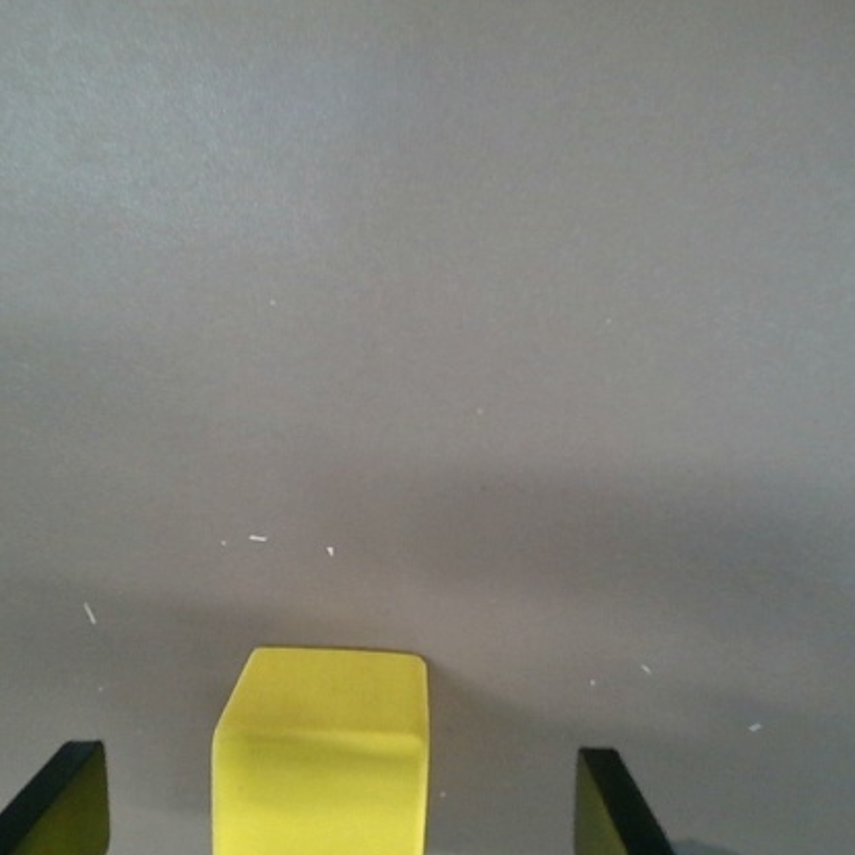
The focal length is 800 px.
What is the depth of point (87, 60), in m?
0.19
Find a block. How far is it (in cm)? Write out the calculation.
Pixel: (319, 781)
Edges: (212, 780), (429, 789)
Size in the image = √((429 - 212)² + (789 - 780)²) = 217 px
Actual size ≈ 4.5 cm
Distance from the camera = focal length × actual size / size in the image = 800 × 4.5 / 217 = 16.6 cm
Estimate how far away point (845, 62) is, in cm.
18.4
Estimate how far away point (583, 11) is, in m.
0.18
